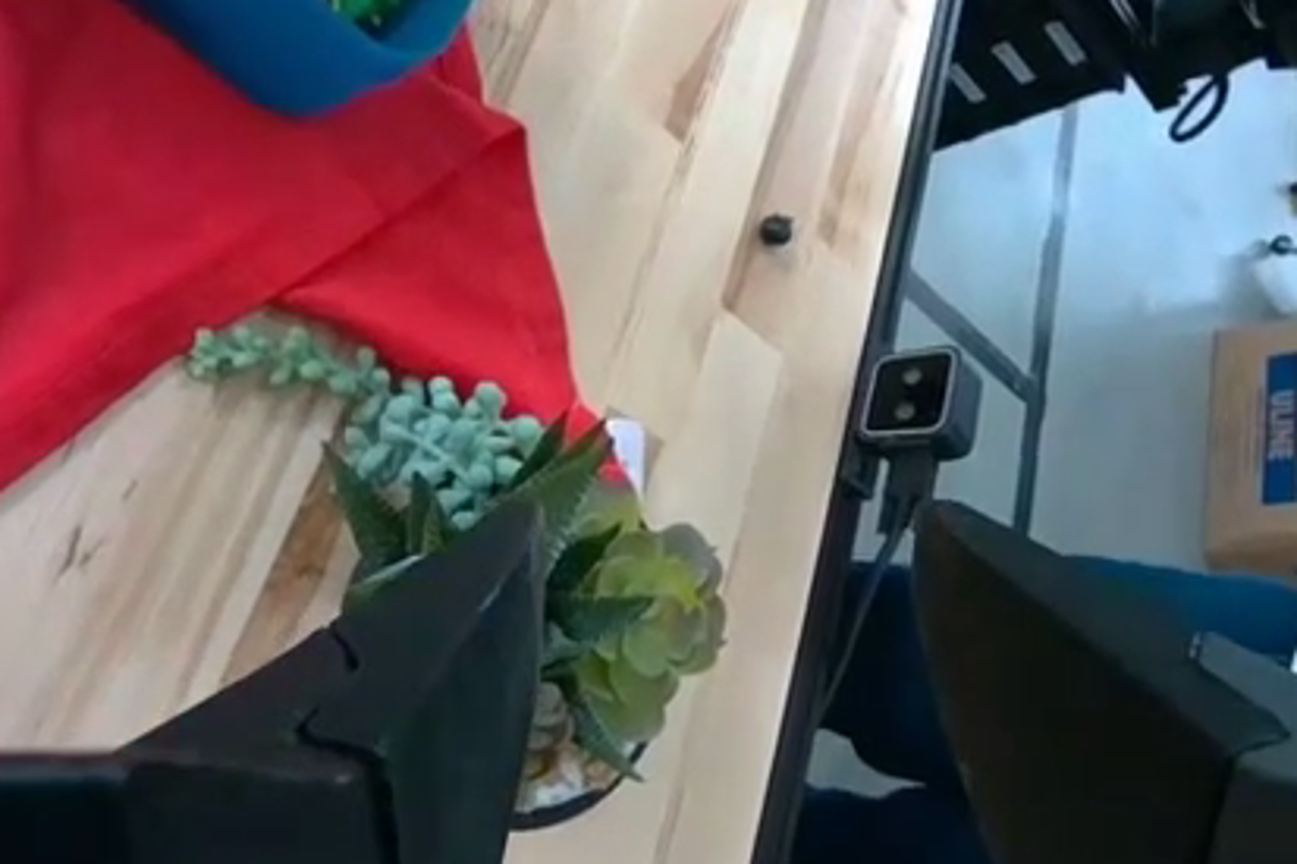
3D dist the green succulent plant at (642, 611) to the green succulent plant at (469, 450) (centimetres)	6.8
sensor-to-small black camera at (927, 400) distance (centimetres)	46.6
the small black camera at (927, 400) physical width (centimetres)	5.4
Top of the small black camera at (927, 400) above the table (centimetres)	5.8
